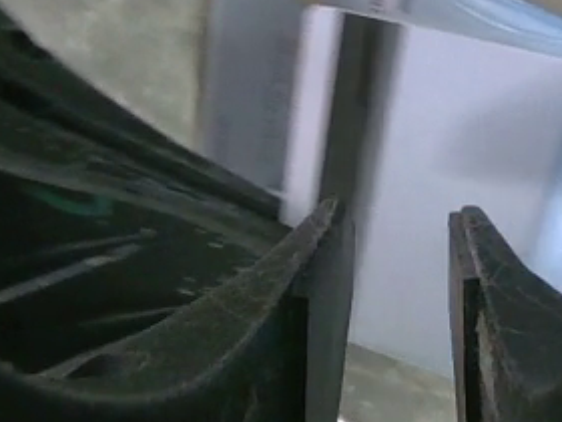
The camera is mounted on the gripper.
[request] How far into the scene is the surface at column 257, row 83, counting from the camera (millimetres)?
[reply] The depth is 220 mm.
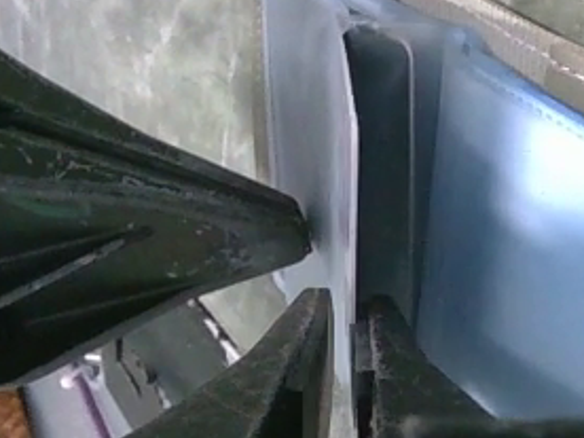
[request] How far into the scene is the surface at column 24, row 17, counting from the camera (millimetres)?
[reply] The depth is 470 mm.
